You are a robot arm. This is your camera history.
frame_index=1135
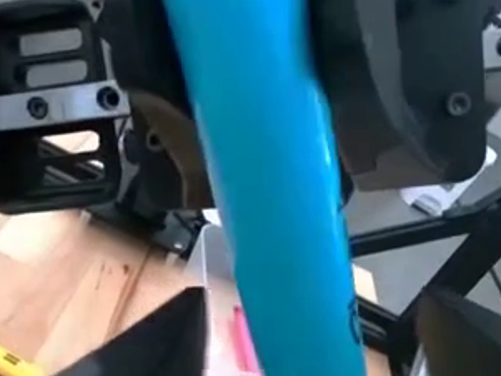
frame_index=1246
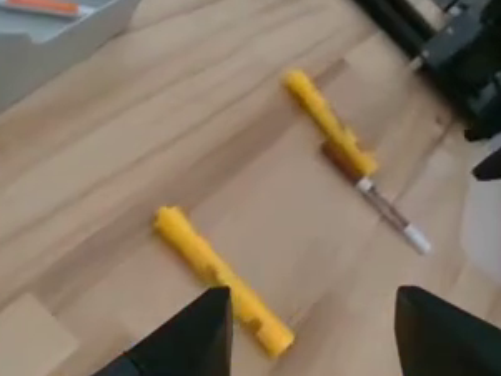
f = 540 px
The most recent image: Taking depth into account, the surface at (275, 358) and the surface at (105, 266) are 12.4 cm apart.
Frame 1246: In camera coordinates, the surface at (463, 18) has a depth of 72.1 cm.
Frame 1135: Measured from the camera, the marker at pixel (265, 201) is 8.5 cm away.
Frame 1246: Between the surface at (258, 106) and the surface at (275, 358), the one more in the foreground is the surface at (275, 358).
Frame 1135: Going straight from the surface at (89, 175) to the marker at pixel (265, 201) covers 9.1 cm.
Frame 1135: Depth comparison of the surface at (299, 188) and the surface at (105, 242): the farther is the surface at (105, 242).
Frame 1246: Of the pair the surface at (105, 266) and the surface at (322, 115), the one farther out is the surface at (322, 115).
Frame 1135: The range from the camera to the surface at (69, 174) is 16.2 cm.
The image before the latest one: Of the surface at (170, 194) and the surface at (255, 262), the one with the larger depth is the surface at (170, 194).
